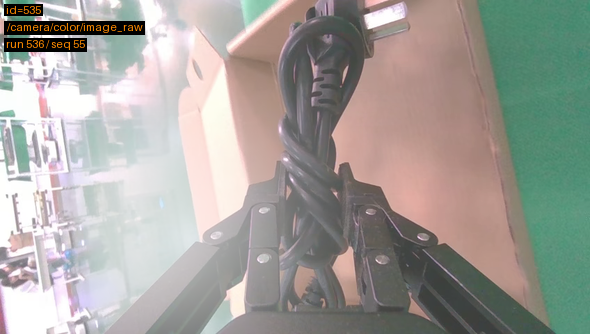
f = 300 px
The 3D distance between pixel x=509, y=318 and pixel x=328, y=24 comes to 12.2 cm.
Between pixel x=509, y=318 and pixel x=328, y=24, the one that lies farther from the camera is pixel x=328, y=24.
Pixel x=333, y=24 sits 13.1 cm from the camera.
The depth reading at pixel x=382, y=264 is 9.3 cm.
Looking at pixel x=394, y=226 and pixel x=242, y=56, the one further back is pixel x=242, y=56.
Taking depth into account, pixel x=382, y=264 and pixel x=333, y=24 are 10.1 cm apart.
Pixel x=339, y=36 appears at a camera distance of 13.5 cm.
